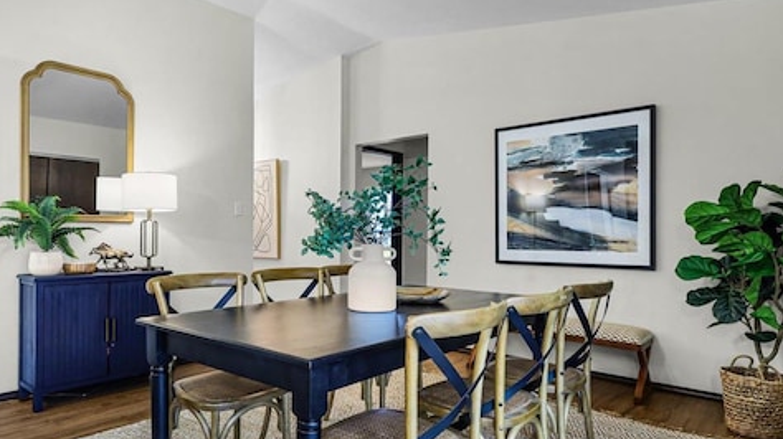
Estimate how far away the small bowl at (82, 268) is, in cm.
329.9
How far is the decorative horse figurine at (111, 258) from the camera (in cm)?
357.9
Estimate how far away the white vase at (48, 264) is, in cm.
317.4
